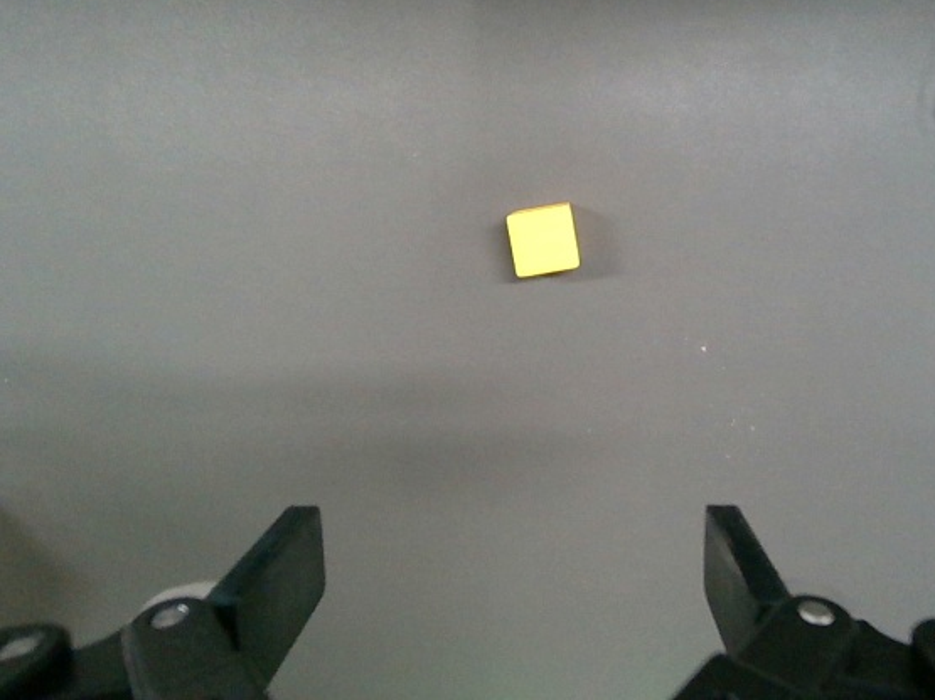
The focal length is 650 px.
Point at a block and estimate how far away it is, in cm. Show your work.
Location: (541, 229)
Edge pixels: (537, 208), (549, 273)
Apparent size = √((549 - 537)² + (273 - 208)²) = 66 px
True size ≈ 5.1 cm
Distance from the camera = focal length · true size / apparent size = 650 · 5.1 / 66 = 50.2 cm
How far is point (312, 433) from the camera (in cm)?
60.3
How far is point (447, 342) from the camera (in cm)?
58.1
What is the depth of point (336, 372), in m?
0.591
